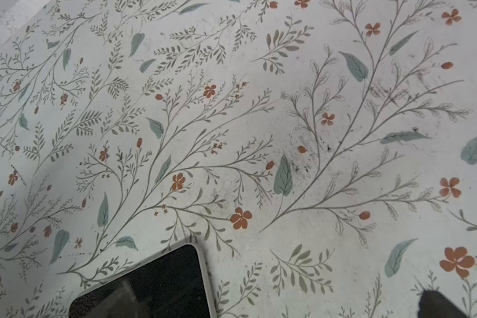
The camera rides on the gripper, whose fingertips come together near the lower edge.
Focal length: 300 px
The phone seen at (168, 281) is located 0.193 m from the end effector's fingertips.
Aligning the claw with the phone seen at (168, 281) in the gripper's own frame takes 0.095 m to the left and 0.125 m down.
